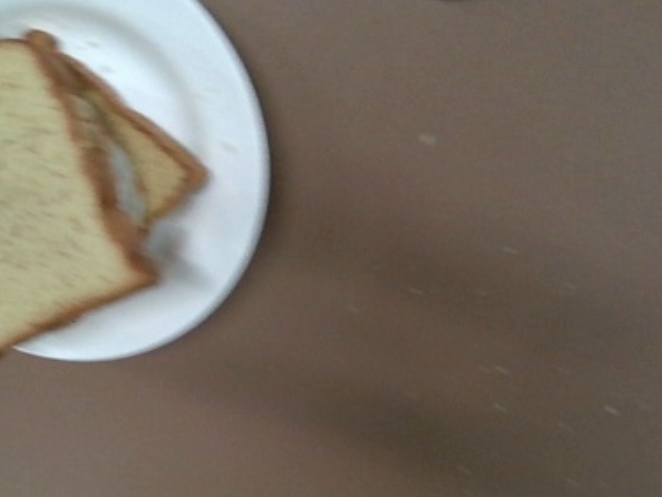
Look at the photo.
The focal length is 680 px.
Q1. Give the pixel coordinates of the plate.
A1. (191, 73)

